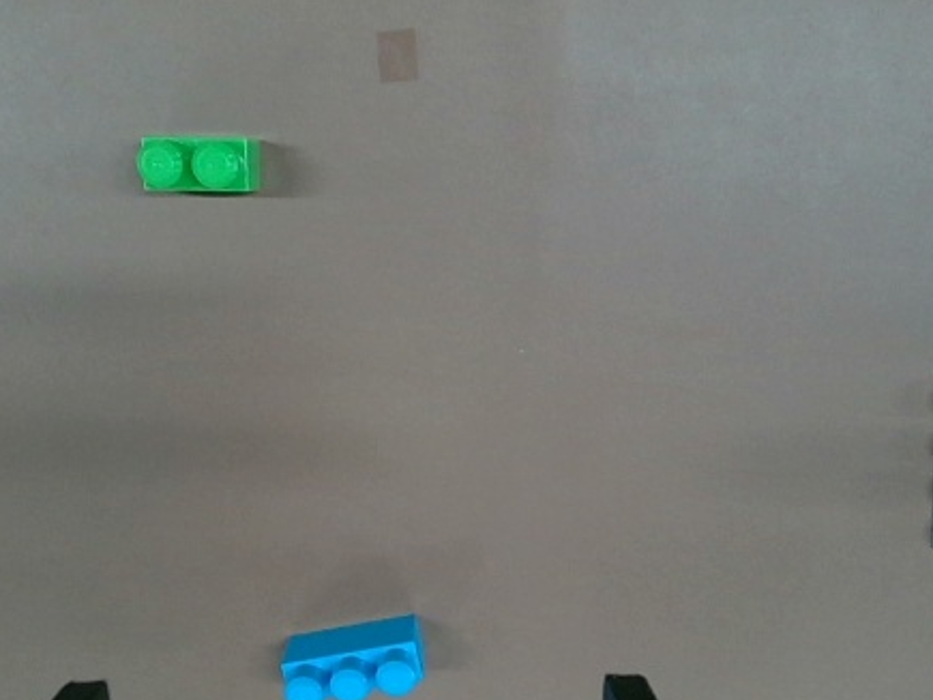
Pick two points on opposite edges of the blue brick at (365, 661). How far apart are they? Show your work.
Physical size ≈ 9.7 cm
Endpoints: (284, 675), (424, 652)
Size in pixels = √((424 − 284)² + (675 − 652)²) = 142 px
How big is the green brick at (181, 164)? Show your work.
Physical size ≈ 6.8 cm
Endpoints: (138, 164), (258, 164)
Size in pixels = 258 − 138 = 120 px
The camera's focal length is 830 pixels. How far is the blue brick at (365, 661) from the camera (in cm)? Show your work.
Distance from the camera = focal length × physical size / size in pixels = 830 × 9.7 / 142 = 56.7 cm
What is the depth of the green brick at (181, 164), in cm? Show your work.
Distance from the camera = focal length × physical size / size in pixels = 830 × 6.8 / 120 = 47.0 cm
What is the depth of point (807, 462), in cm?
56.5
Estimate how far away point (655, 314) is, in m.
0.541
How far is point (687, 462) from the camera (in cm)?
56.5
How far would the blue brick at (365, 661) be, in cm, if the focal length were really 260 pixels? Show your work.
Distance from the camera = focal length × physical size / size in pixels = 260 × 9.7 / 142 = 17.8 cm
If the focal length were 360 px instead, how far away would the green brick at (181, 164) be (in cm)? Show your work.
Distance from the camera = focal length × physical size / size in pixels = 360 × 6.8 / 120 = 20.4 cm
